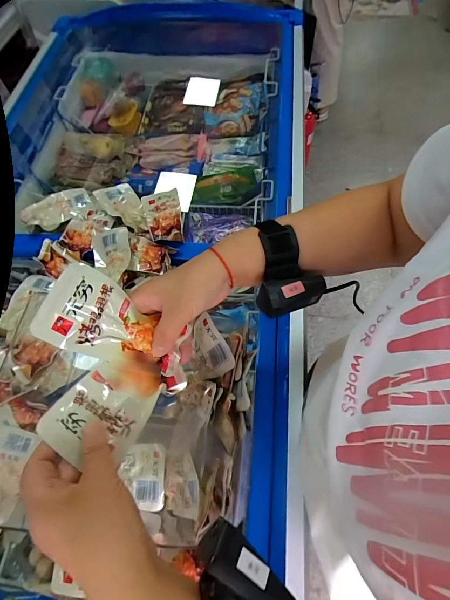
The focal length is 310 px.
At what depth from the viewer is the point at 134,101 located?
1.014m

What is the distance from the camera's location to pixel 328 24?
51.20 inches

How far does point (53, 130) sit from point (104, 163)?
18.8 centimetres

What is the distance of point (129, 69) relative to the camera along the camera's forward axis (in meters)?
1.018

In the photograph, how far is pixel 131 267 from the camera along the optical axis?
562mm

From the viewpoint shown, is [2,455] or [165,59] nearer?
[2,455]

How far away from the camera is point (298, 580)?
371 mm

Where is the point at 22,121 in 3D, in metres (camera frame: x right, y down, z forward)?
(-1.001, -0.883, 1.560)

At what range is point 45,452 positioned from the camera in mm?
256

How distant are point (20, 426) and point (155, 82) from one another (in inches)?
43.92

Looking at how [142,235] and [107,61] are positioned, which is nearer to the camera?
[142,235]

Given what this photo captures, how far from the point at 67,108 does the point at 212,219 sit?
1.813ft

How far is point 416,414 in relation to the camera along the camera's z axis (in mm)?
179

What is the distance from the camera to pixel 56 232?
0.606 m

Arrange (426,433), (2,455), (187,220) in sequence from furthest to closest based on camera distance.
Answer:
1. (187,220)
2. (2,455)
3. (426,433)

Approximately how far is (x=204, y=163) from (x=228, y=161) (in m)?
0.072

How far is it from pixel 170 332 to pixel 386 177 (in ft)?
6.075

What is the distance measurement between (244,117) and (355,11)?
1.831 m

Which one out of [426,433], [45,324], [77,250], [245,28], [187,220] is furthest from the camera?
[245,28]

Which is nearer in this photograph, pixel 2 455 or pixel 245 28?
pixel 2 455

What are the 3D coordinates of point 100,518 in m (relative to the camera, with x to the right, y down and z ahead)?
(-0.086, 0.151, 0.218)

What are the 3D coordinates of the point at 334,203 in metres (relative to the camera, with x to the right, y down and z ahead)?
(0.117, -0.103, 0.337)

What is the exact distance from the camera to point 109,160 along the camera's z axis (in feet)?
2.878
